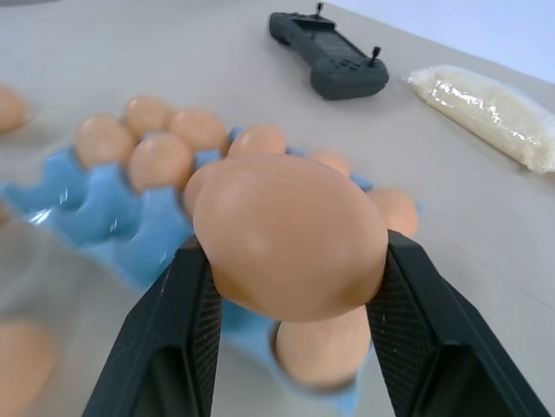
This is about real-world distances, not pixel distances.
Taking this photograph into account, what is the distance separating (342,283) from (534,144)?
371 millimetres

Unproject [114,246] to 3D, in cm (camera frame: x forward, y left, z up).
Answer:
(17.5, 8.1, -2.0)

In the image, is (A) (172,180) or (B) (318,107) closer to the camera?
(A) (172,180)

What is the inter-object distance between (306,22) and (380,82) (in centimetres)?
17.7

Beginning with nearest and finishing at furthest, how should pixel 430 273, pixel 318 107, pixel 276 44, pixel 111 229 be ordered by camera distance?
pixel 430 273 < pixel 111 229 < pixel 318 107 < pixel 276 44

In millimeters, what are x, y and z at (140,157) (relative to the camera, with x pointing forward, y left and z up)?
(234, 90, 34)

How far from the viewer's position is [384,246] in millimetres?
78

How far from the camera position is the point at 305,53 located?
44.9cm

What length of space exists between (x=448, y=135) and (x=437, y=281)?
0.340 m

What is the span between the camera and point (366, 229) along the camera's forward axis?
75 millimetres

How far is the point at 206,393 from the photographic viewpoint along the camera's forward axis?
6.9 cm

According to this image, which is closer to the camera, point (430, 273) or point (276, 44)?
point (430, 273)

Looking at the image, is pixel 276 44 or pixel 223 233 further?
pixel 276 44

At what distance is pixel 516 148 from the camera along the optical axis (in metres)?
0.340

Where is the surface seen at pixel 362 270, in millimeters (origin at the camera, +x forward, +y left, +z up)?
(74, -20, -14)

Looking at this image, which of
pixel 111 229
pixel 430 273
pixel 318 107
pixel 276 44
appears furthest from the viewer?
pixel 276 44

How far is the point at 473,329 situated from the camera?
0.061 metres

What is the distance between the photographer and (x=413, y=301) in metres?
0.064

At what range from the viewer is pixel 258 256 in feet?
0.238

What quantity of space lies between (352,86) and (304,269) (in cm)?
37.5

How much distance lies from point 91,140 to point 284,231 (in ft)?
0.743

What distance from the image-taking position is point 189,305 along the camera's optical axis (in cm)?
6.4
